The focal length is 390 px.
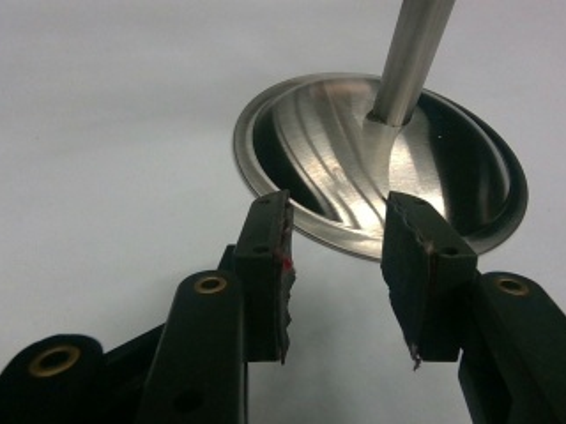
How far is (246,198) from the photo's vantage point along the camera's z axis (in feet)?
0.541

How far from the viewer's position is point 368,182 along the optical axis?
6.69 inches

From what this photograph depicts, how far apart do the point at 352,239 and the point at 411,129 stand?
0.269ft

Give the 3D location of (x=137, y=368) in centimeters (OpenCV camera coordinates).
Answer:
(-2.5, 2.7, 6.7)

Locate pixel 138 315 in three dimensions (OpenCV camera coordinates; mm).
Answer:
(-46, 33, 126)

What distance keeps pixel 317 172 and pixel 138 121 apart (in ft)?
0.312

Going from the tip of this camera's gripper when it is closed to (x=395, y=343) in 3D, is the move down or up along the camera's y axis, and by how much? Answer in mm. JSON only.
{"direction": "down", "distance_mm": 41}

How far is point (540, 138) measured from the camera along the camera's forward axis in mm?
217

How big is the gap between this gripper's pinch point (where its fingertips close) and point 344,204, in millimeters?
51

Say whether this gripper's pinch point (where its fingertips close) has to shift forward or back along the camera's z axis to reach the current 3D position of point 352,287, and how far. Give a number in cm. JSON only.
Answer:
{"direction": "forward", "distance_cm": 2.8}

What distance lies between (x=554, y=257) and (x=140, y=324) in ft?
0.536

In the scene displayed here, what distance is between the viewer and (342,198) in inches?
6.41

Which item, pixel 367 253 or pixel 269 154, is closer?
pixel 367 253

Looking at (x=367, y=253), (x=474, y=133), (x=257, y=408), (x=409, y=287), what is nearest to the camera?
(x=409, y=287)

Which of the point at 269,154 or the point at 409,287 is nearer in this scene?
the point at 409,287

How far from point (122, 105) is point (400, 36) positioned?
0.142 metres

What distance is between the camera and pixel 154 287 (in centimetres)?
13.3

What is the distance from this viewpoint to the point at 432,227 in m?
0.084

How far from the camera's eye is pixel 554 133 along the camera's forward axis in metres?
0.222

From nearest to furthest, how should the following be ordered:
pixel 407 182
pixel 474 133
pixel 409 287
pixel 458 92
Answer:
pixel 409 287
pixel 407 182
pixel 474 133
pixel 458 92

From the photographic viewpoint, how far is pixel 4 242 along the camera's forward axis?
0.462 feet

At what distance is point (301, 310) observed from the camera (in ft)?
0.429

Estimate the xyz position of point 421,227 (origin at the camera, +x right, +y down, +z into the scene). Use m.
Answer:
(0.031, 0.003, 0.084)

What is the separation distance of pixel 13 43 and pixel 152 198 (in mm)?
165

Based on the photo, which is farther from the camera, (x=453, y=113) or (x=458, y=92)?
(x=458, y=92)

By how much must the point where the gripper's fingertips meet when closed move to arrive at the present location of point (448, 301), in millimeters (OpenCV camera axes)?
(17, 16, -36)
